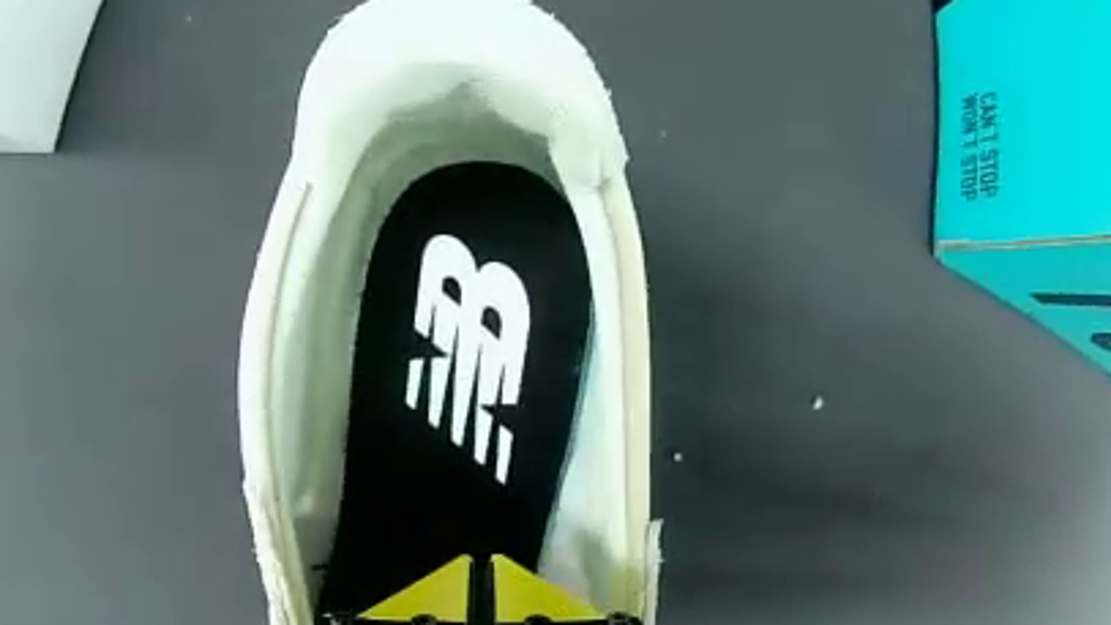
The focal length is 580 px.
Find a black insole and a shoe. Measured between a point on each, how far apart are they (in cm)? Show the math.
Black insole: at (476, 277), depth ≈ 13.1 cm
Shoe: at (446, 323), depth ≈ 13.3 cm
Difference across the image ≈ 1.3 cm
Depth difference = 13.3 − 13.1 = 0.2 cm
Straight-line distance = √(difference across the image² + depth difference²) = √(1.3² + 0.2²) = 1.3 cm
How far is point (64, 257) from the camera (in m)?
0.18
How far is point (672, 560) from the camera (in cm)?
19.5
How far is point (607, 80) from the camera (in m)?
0.18
